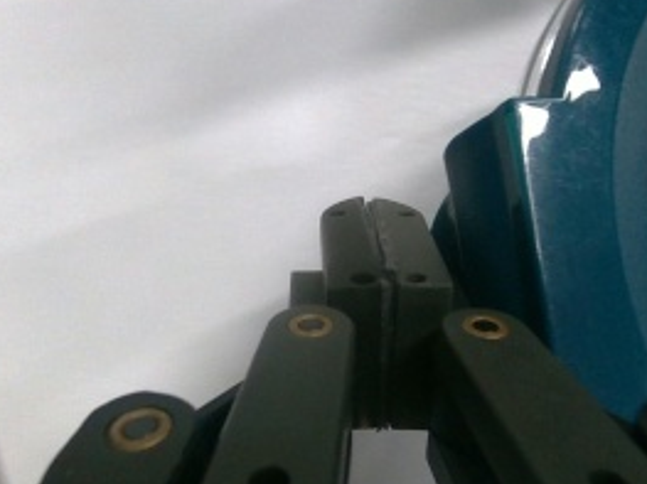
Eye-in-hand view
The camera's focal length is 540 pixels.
1. In this picture, how far from the camera is the surface at 11,431 (inches)? Leave out the unit.
4.4
2. The surface at 512,264 and the surface at 298,40: which one is nearer to the camera?
surface at 512,264
3. Please report the distance between the lens and the surface at 15,180. [inches] Leave out the unit.
4.9
4. Let me check the distance from the surface at 15,180 to the surface at 11,431. [inches] Leave out the unit.
2.2
5. What's the z-distance of the surface at 279,38 from the camera (inches)? Leave out the unit.
5.7
6. What's the z-distance of the surface at 603,313 from the camera (inches)? Leave out the unit.
3.3
